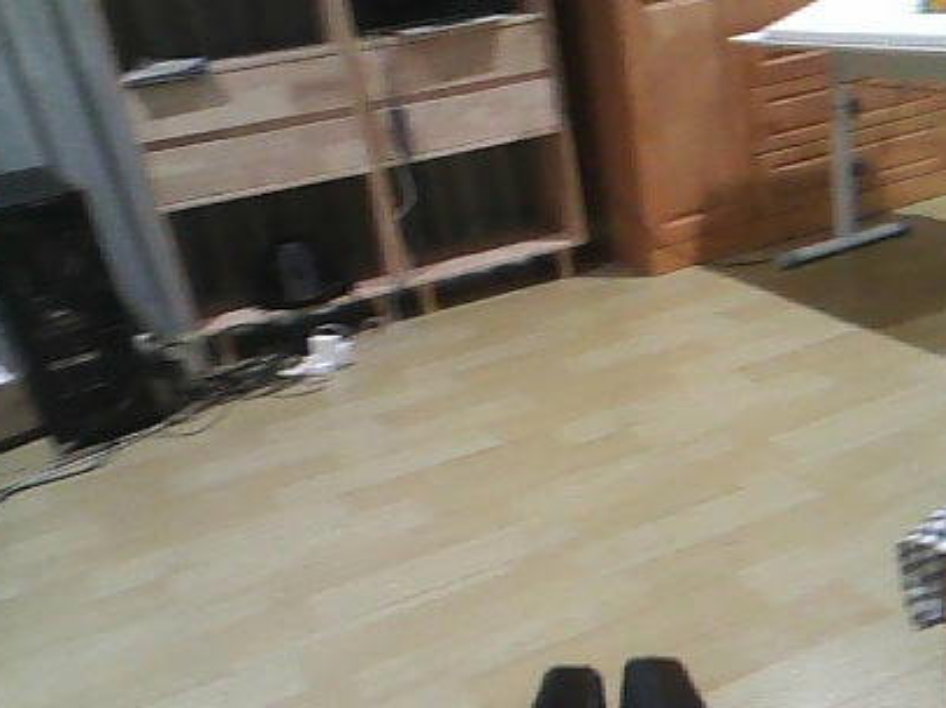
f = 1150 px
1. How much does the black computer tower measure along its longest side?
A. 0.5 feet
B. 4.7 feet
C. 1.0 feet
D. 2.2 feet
D.
